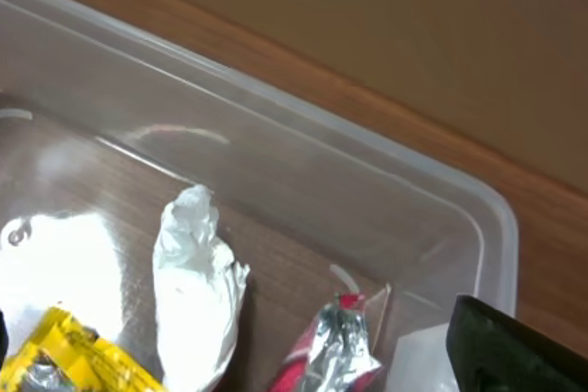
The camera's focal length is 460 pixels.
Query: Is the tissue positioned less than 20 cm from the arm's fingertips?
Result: yes
